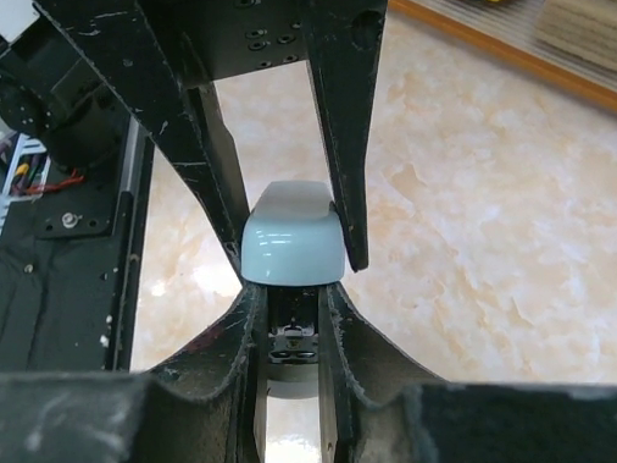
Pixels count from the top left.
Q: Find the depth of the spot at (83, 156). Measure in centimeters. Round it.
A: I'd estimate 44 cm.
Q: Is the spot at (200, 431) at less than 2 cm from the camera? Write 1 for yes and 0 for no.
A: 0
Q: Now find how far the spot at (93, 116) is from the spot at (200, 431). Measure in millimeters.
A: Just about 437 mm.
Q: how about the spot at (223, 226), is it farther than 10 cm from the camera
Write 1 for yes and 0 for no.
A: 1
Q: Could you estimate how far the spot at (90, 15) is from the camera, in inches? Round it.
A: Somewhere near 4 in.
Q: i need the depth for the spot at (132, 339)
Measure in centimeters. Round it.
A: I'd say 39 cm.
